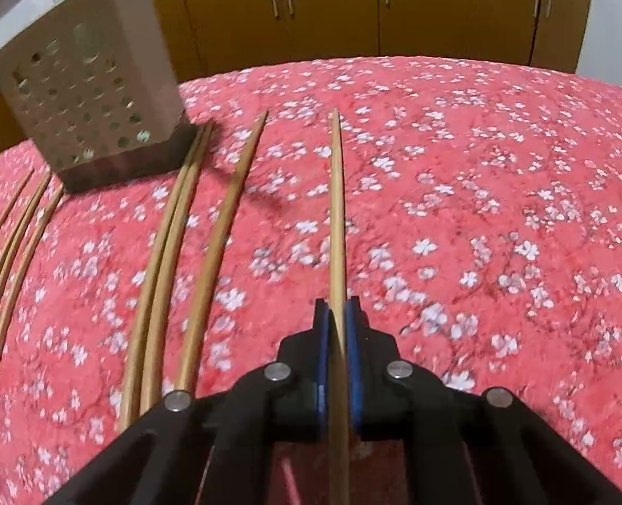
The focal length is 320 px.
Prompt: Tell me how far it is between the perforated holder located at (80, 96) and point (186, 59). Measure in centimetres. Roughly is fine. Leave out the unit.
Response: 123

Prompt: Tell me how far it is between point (452, 257) and point (256, 136). Measure in centimetres. Roughly is fine. Leave out the unit.
Response: 16

Prompt: Tell me how far it is between point (271, 252) and point (495, 321). Measure in centimetres. Roughly is fine. Leave out the unit.
Response: 11

